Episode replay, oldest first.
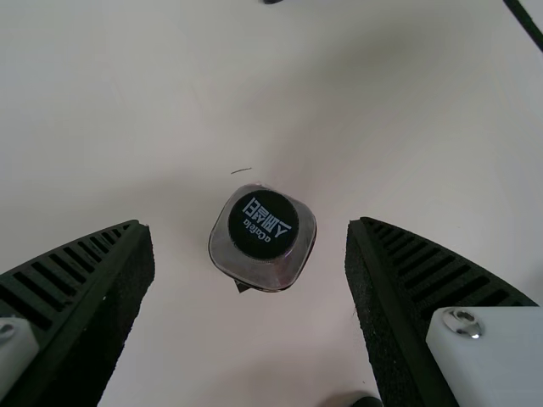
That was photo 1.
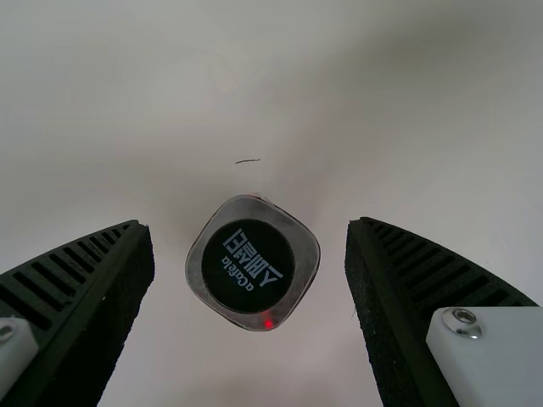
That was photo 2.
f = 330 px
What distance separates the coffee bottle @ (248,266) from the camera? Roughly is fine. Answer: 137 mm
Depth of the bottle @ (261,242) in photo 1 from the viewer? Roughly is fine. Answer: 180 mm
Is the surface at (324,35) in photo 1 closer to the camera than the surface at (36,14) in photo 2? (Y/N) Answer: N
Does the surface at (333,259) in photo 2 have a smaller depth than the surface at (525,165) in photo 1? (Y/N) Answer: Y
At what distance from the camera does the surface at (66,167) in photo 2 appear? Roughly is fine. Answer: 307 mm
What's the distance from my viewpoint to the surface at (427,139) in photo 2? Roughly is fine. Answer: 315 mm
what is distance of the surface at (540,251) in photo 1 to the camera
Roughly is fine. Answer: 349 mm
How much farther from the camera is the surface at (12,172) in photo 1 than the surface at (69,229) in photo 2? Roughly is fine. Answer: 50 mm
